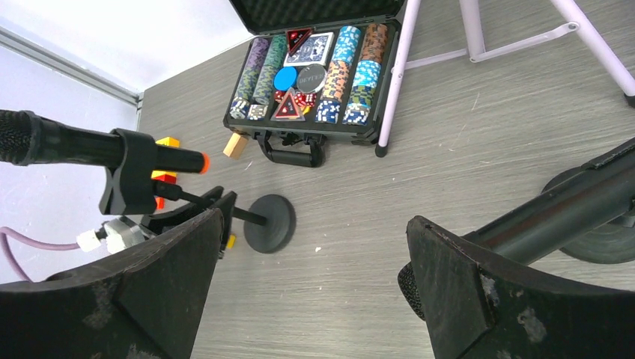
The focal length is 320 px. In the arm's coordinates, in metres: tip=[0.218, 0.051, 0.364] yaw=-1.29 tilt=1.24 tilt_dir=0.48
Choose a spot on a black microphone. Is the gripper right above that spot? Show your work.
Black microphone: pixel (81, 146)
Where the gripper would land: (446, 261)
Offset right in the image ≈ -0.277 m
Offset up in the image ≈ 0.100 m
Image right, in the arm's axes = (cos(yaw), sin(yaw)) = (cos(-1.29), sin(-1.29)) = (0.277, -0.961)
Image up, in the arm's axes = (-sin(yaw), cos(yaw)) = (0.961, 0.277)
Move = offset right · image right + offset up · image up = -0.277 · (0.277, -0.961) + 0.100 · (0.961, 0.277) = (0.019, 0.294) m
Goal = tip + move = (0.218, 0.051) + (0.019, 0.294) = (0.237, 0.345) m
Length of the move = √(0.019² + 0.294²) = 0.295 m
Lined up (within 0.02 m)? 0.295 ≥ 0.02, so no
